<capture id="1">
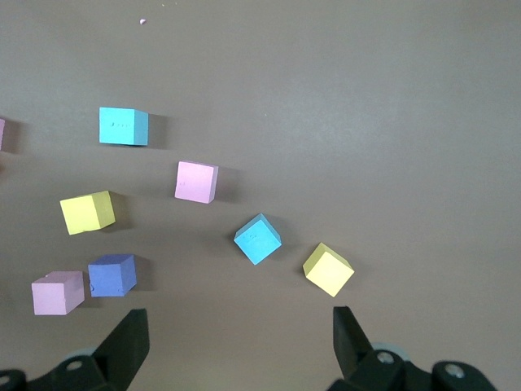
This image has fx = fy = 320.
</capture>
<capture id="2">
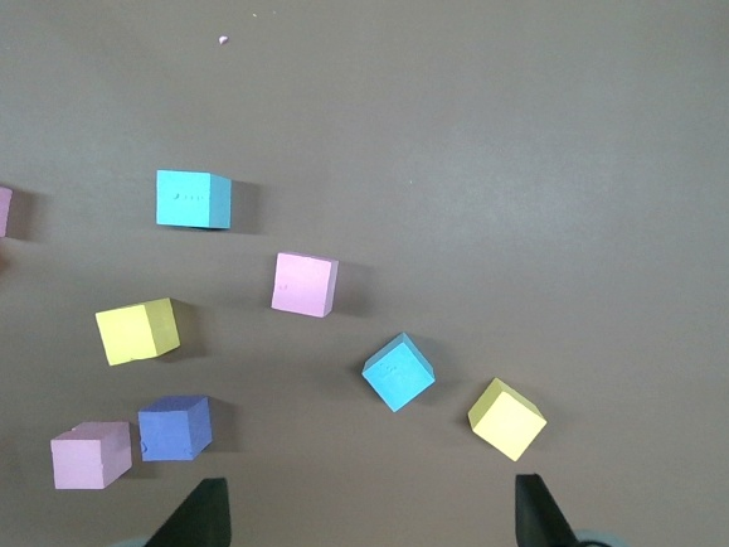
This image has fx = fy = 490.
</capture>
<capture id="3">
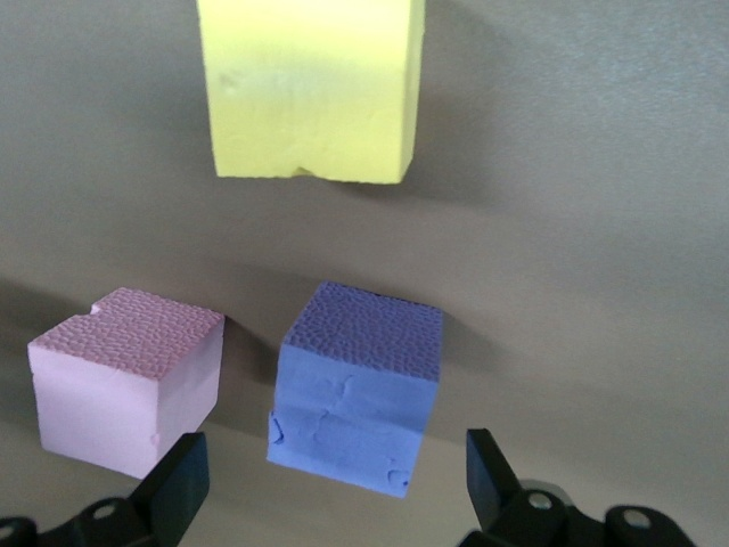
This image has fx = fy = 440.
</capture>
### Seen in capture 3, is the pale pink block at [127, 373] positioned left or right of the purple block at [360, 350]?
left

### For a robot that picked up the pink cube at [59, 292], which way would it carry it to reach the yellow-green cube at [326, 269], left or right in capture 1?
right

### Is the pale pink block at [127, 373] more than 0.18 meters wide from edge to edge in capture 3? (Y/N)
N

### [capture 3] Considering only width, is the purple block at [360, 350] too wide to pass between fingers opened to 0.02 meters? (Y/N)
Y

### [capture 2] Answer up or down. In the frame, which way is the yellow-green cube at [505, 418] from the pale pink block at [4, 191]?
down

